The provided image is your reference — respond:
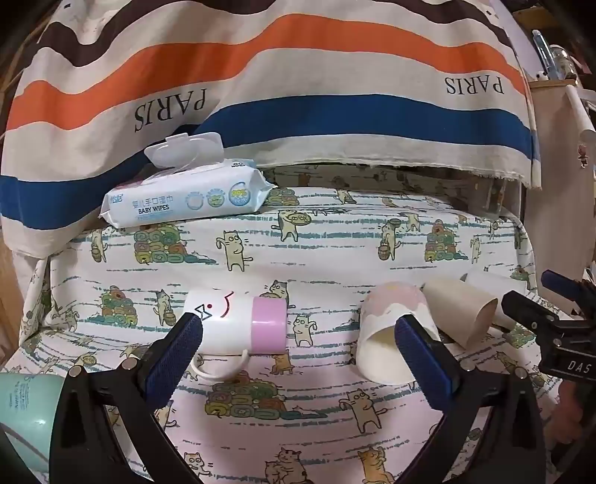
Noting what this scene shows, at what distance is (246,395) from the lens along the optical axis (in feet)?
0.602

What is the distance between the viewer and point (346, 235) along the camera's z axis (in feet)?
0.907

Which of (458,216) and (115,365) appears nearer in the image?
(115,365)

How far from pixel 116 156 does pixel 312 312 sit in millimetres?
322

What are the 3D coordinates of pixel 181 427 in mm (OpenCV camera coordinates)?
(-100, 156, 135)

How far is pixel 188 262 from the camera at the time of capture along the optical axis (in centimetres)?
25.8

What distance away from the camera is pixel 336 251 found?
10.94 inches

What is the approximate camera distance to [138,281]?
0.254 metres

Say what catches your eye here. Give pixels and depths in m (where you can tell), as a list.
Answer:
- teal cup (26, 413)
- pink-and-white mug (391, 335)
- pink band (269, 325)
- white tumbler (495, 283)
- beige tumbler (462, 309): 0.220 m

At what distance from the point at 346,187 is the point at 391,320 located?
0.297 meters

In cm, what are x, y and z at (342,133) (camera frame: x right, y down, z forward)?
(6.7, -16.9, 30.0)

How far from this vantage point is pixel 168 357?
0.233ft

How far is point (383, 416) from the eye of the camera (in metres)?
0.155

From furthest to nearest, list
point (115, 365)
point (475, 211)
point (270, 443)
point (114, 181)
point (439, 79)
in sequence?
point (475, 211) → point (439, 79) → point (114, 181) → point (115, 365) → point (270, 443)

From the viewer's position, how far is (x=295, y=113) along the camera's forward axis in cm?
28.9

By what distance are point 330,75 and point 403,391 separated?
0.407 meters

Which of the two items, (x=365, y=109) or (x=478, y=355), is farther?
(x=365, y=109)

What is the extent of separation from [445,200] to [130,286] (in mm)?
586
